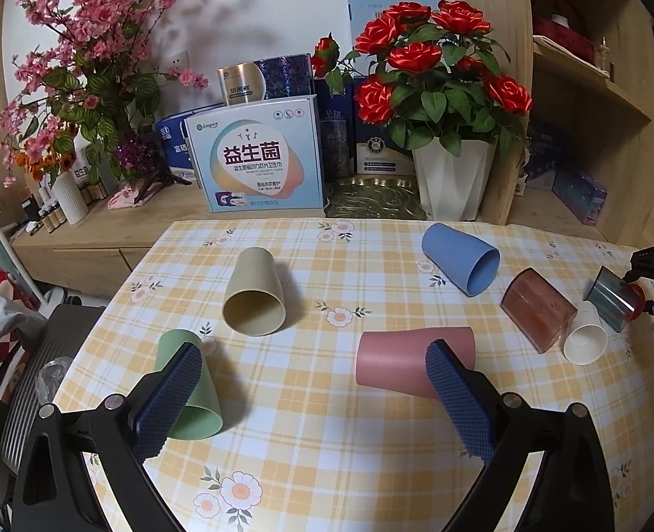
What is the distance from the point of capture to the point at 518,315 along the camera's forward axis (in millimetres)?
283

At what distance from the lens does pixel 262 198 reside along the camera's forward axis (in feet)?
1.89

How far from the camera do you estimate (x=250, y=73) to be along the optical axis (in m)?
0.49

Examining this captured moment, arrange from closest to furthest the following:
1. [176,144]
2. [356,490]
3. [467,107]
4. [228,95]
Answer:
[356,490]
[467,107]
[228,95]
[176,144]

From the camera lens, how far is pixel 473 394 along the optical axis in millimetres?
75

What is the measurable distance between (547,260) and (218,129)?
667mm

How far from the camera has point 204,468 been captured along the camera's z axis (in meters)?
0.19

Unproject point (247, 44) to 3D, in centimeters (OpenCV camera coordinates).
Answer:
(-20.8, -60.9, 56.8)

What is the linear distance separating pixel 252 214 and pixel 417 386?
48.7 cm

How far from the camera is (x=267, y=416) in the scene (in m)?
0.24

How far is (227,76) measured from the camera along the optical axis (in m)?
0.49

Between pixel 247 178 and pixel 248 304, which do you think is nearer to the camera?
pixel 248 304

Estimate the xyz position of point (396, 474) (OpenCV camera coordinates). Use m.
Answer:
(0.064, 0.182, 0.189)

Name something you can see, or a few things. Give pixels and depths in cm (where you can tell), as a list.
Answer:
- green cup (205, 397): 20.4 cm
- blue cup (460, 258): 32.2 cm
- white cup (587, 340)
- clear brown cup (537, 308)
- pink cup (396, 365): 22.3 cm
- blue-grey cup (610, 299)

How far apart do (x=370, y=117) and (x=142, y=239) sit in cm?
57.3

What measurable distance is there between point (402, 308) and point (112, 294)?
0.89m

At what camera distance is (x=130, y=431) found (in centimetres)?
5.6

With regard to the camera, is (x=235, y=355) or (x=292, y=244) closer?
(x=235, y=355)
